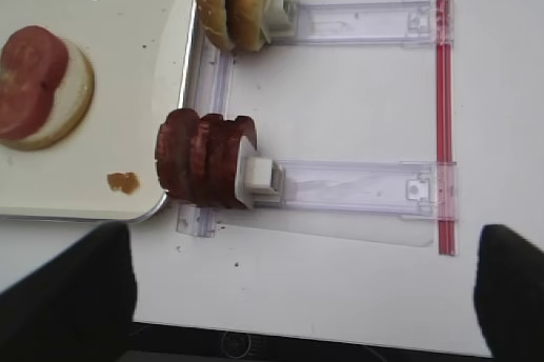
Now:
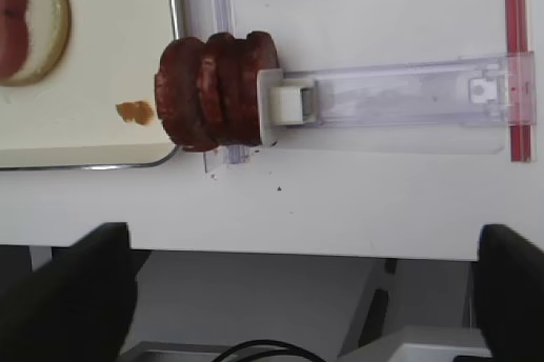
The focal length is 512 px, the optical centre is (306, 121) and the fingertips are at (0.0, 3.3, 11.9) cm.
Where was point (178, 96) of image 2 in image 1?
[174, 145]
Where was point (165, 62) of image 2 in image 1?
[171, 118]
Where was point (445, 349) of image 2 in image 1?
out of view
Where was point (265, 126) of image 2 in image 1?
[239, 185]
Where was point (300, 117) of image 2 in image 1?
[268, 183]
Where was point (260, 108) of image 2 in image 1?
[238, 167]
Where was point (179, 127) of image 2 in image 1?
[169, 170]
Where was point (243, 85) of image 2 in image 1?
[228, 147]
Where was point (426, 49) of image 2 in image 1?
[375, 154]
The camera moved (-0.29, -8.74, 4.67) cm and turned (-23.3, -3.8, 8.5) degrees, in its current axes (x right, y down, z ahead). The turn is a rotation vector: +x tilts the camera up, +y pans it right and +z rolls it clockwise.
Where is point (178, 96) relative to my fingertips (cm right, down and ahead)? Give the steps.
Match in image 1: (174, 145)
Lens distortion: small
With the camera's turn undone = (174, 145) rotated by (23.3, 3.8, -8.5) degrees = (193, -51)
Parallax in y = -51 − 96 = -147 px
Pixels from centre = -51 − 121 = -172 px
Depth = (focal length × move down − pixels from centre × move ahead) / parallax = (512 × (-8.74) − (-172) × 4.67) / (-147) = (-4474.88 − (-803.24)) / (-147) = -3671.64 / (-147) = 25.0 cm
Right of the camera = (x − centre x) × depth / focal length = (178 − 306) × 25.0 / 512 = -6.2 cm
Down from the camera = (y − centre y) × depth / focal length = (96 − 121) × 25.0 / 512 = -1.2 cm
From the fingertips = (right, down, depth) − fingertips = (-6.2, -1.2, 25.0) − (0.0, 3.3, 11.9) = (-6.2, -4.5, 13.1) cm
Between the fingers? no
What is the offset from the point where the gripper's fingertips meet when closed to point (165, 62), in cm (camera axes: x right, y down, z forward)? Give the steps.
Match in image 1: (171, 118)
Lens distortion: small
With the camera's turn undone = (171, 118) rotated by (23.3, 3.8, -8.5) degrees = (182, -81)
Parallax in y = -81 − 62 = -143 px
Pixels from centre = -81 − 121 = -202 px
Depth = (focal length × move down − pixels from centre × move ahead) / parallax = (512 × (-8.74) − (-202) × 4.67) / (-143) = (-4474.88 − (-943.34)) / (-143) = -3531.54 / (-143) = 24.7 cm
Right of the camera = (x − centre x) × depth / focal length = (165 − 306) × 24.7 / 512 = -6.8 cm
Down from the camera = (y − centre y) × depth / focal length = (62 − 121) × 24.7 / 512 = -2.8 cm
From the fingertips = (right, down, depth) − fingertips = (-6.8, -2.8, 24.7) − (0.0, 3.3, 11.9) = (-6.8, -6.1, 12.8) cm
Between the fingers? no
